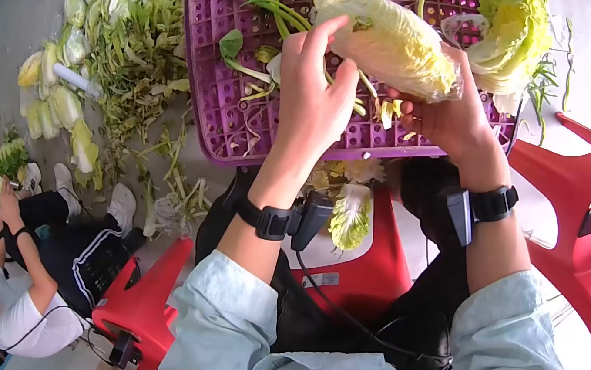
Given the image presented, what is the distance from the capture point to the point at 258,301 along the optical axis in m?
0.29

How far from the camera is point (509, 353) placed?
16.3cm

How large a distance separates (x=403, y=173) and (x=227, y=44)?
61.8cm

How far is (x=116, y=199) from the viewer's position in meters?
0.92

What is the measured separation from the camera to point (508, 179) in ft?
0.78

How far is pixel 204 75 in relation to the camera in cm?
42.4

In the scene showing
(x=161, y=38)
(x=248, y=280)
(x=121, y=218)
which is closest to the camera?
(x=248, y=280)

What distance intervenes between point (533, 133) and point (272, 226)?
3.273 feet

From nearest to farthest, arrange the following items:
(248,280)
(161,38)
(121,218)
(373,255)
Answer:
(248,280) → (373,255) → (161,38) → (121,218)

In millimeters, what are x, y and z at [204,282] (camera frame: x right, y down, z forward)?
(-101, 104, 264)

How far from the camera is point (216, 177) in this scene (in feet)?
2.97

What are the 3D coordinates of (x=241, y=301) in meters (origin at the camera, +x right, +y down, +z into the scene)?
(-0.062, 0.128, 0.273)

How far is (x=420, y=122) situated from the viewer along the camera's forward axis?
316 millimetres

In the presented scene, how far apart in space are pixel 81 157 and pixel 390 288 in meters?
1.23

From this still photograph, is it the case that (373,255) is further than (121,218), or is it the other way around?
(121,218)

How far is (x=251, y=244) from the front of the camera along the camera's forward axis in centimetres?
27.5

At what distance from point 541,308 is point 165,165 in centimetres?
195.2

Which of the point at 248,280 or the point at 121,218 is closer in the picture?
the point at 248,280

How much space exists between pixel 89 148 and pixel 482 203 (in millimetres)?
1274

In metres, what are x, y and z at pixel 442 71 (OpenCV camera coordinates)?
(0.148, -0.118, 0.227)

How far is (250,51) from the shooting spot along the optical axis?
391 mm

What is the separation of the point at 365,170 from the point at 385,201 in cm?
11.1
